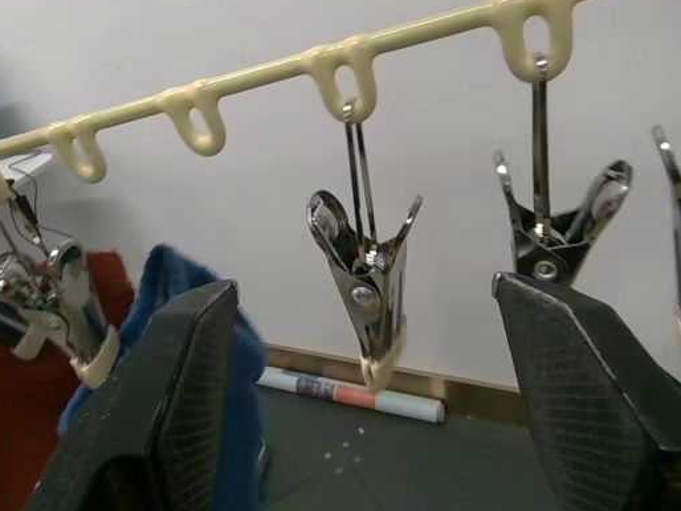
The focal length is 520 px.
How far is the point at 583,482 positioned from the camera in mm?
75

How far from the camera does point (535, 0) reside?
17.1cm

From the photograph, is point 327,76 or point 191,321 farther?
point 327,76

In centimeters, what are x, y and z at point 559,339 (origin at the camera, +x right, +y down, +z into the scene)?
(3.4, 1.3, 8.2)

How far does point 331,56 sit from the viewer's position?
0.626 feet

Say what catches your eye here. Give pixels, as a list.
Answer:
- empty clip (365, 279)

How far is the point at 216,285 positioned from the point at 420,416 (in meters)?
1.057

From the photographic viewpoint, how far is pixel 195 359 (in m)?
0.075

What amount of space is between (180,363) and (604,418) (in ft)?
0.189

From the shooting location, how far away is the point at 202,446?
0.255 ft

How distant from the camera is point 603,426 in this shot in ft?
0.230

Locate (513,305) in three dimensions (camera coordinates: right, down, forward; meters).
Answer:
(0.034, 0.010, 0.103)

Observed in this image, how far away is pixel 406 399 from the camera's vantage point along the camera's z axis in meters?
1.105

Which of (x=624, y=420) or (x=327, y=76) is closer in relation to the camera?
(x=624, y=420)

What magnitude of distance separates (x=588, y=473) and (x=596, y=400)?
1.1 cm

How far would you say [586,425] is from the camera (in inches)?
2.91

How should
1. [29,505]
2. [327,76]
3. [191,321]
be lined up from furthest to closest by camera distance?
[327,76] → [191,321] → [29,505]
